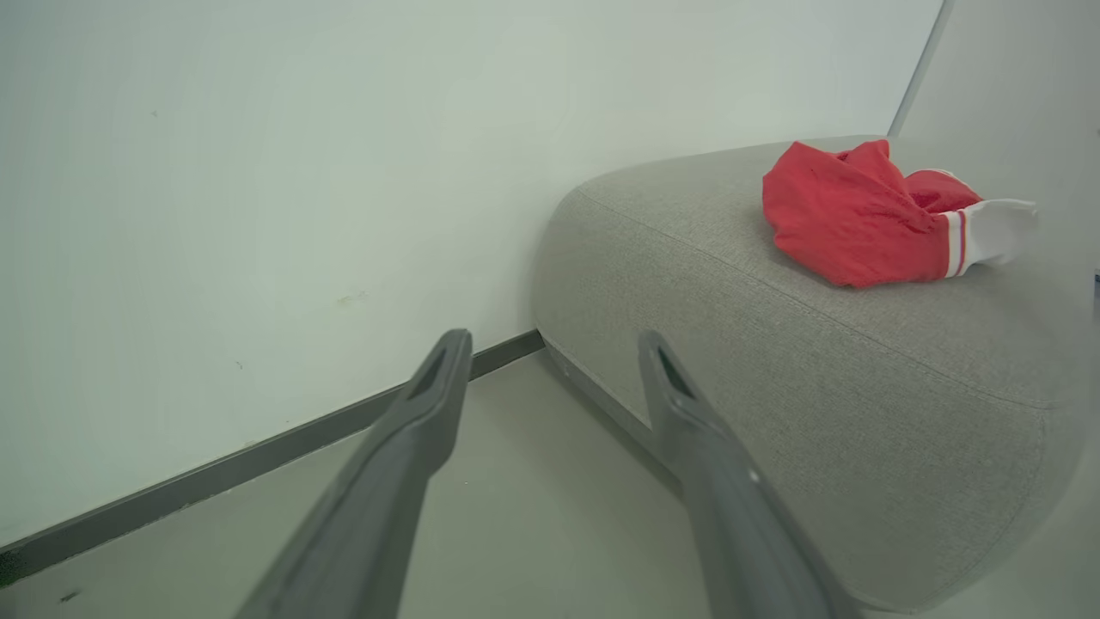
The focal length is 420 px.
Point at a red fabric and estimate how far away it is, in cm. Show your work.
Location: (849, 213)
Endpoints: (775, 165), (947, 259)
Size in the image = sqrt((947 - 775)**2 + (259 - 165)**2) = 196 px
Physical size ~ 15.7 cm
Distance from the camera = focal length * physical size / size in the image = 420 * 15.7 / 196 = 33.6 cm
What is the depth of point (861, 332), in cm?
32.8
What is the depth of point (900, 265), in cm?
32.8
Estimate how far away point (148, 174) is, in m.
0.330
